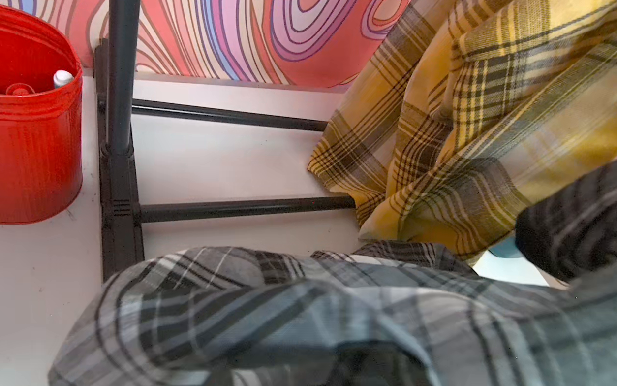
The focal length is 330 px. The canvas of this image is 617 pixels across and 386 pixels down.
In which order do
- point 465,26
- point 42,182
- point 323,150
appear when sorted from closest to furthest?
point 42,182, point 465,26, point 323,150

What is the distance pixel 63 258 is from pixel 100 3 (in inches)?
12.78

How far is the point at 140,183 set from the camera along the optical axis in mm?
400

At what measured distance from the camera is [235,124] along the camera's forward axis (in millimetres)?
536

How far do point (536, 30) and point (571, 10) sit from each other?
2.1 cm

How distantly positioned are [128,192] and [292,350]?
1.020ft

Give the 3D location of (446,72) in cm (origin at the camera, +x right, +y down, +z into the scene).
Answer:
(15.2, -12.5, 36.9)

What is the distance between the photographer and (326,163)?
22.47 inches

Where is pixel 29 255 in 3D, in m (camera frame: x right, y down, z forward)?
(-0.265, 0.056, 0.306)

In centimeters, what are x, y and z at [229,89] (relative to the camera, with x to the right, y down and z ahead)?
(-14.2, -17.4, 58.8)

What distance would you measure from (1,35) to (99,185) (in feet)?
0.48

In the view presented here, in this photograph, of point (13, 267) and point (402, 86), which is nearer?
point (13, 267)

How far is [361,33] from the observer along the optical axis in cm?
70.6

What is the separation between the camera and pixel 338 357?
0.10m

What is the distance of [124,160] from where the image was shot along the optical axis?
1.200ft

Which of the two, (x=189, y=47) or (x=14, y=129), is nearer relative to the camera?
(x=14, y=129)

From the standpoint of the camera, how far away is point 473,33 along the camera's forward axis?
26.5 cm

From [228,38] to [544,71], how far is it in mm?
476

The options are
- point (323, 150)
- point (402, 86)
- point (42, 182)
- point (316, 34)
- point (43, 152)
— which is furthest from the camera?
point (316, 34)

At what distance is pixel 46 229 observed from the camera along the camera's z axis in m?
0.32

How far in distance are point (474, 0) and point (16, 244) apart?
0.51 meters

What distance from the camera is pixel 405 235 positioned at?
1.338 feet

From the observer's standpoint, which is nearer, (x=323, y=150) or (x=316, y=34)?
(x=323, y=150)
